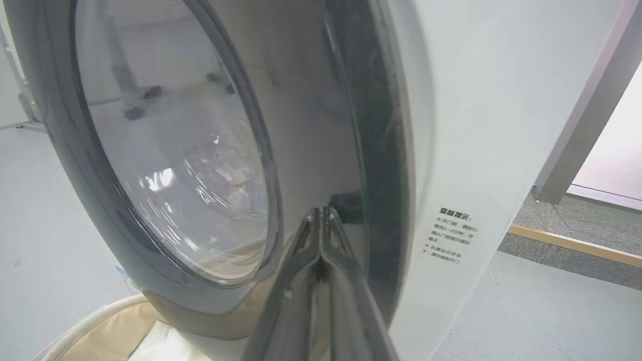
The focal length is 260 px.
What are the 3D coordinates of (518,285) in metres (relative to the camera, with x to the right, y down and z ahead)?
(0.639, 0.341, 0.809)

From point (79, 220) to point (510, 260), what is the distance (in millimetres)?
1589

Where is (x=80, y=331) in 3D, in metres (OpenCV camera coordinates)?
(-0.366, 0.230, 0.371)

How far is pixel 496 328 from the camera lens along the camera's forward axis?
2.189ft

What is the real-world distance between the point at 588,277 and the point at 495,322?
505 mm

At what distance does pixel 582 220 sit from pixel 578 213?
3.8 cm

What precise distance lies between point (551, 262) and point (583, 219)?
8.10 inches

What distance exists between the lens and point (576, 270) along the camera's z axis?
87.4cm

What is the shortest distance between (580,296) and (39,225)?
1861mm

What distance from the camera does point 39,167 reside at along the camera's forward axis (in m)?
1.208

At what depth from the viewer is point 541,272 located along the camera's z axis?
2.858ft

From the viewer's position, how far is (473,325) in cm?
67.1

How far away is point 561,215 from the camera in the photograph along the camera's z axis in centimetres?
93.4

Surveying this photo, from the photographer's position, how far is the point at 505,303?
742mm

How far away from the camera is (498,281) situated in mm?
820

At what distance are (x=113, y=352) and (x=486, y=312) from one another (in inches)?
34.11

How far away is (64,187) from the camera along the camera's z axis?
109.4 cm

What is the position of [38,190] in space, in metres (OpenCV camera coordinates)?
(-1.225, 0.043, 1.050)
